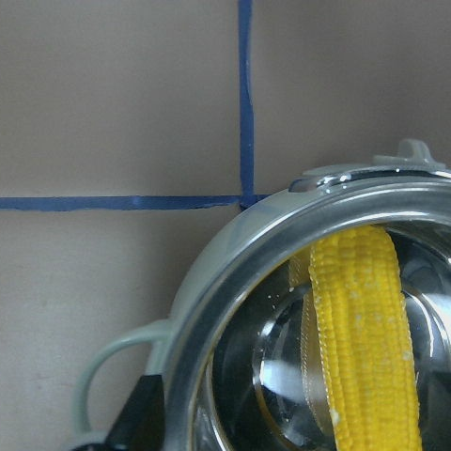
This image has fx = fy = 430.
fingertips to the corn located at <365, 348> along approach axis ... 102 mm
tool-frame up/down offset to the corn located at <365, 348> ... down by 27 mm
